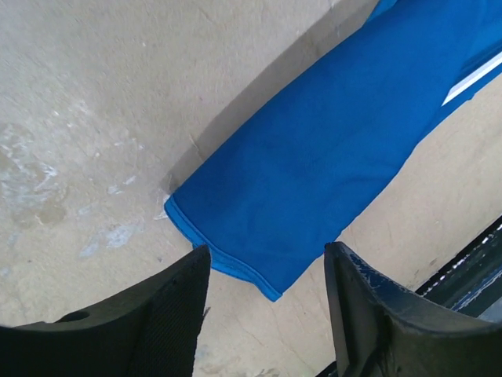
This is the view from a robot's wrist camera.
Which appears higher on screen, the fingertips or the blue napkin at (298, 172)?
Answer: the blue napkin at (298, 172)
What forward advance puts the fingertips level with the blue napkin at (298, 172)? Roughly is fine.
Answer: 6 cm
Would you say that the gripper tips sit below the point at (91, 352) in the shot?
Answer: no
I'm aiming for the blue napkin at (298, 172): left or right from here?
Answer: right
